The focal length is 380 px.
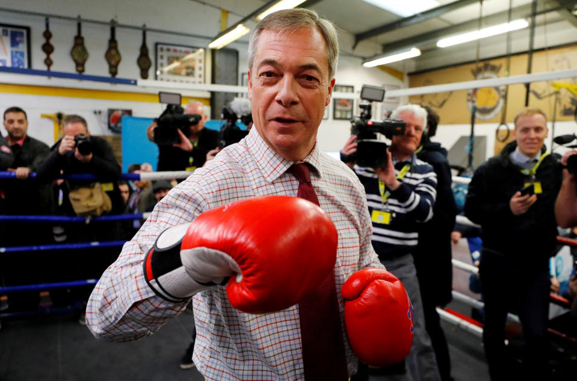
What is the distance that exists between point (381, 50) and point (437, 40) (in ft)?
6.47

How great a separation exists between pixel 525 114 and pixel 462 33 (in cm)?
618

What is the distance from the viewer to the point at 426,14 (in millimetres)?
7484

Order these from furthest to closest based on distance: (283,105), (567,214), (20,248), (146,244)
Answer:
(20,248) > (567,214) > (283,105) > (146,244)

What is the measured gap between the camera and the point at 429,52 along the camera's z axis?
970 cm

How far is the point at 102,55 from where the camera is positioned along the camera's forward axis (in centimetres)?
718

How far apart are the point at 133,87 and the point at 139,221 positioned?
16.0 feet

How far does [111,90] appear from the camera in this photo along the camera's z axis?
715 cm

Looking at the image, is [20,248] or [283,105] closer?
[283,105]

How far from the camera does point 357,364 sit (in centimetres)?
101

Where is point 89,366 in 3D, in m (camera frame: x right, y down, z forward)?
(-1.20, 1.06, 2.27)

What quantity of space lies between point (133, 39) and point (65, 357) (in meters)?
6.68

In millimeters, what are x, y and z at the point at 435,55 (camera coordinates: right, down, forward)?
(3780, -3470, 9711)

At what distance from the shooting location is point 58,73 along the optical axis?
2844 mm

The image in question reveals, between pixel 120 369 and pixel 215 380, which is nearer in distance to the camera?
pixel 215 380

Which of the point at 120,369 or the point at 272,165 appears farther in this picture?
the point at 120,369

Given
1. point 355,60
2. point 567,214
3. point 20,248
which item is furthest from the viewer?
point 355,60

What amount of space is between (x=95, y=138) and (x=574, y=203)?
119 inches

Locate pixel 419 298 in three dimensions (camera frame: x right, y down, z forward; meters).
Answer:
(0.67, 0.55, 1.92)

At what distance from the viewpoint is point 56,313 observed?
2.83 metres

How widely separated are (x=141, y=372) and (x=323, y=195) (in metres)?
1.90

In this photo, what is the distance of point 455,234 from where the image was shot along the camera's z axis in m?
3.03

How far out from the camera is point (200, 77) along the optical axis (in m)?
8.13
